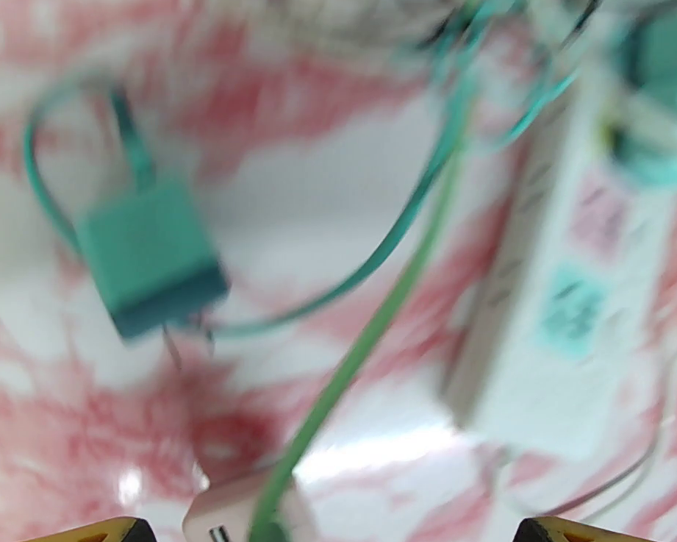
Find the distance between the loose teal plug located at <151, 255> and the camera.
149 millimeters
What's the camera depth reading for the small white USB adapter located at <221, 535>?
130 millimeters
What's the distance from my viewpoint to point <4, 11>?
147 millimeters
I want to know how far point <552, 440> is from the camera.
190 millimeters
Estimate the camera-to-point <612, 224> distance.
188 millimeters
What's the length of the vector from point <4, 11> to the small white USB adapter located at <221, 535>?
219 millimeters
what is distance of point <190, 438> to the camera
184 millimeters
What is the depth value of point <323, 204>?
189 millimeters
